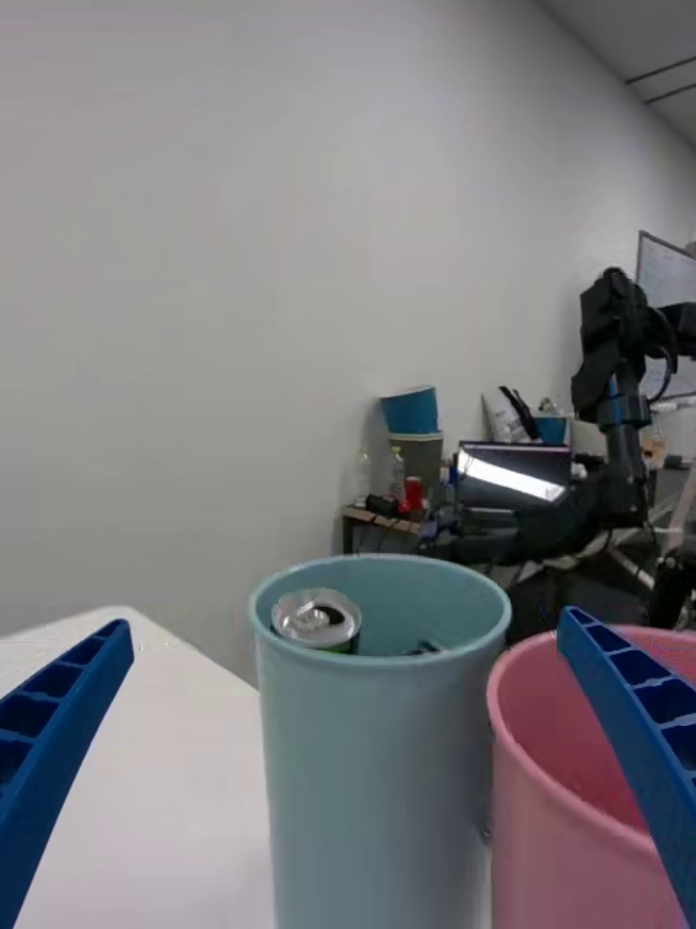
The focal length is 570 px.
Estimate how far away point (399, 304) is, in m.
2.017
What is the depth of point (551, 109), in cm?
262.9
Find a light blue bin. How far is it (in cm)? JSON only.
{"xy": [376, 788], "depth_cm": 30.4}
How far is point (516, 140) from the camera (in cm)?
244.7
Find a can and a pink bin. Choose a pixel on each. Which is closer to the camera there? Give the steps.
Can: pixel (322, 617), depth ≈ 33.5 cm
Pink bin: pixel (566, 831), depth ≈ 19.6 cm
Comparison: 19.6 < 33.5
Closer to the camera: pink bin
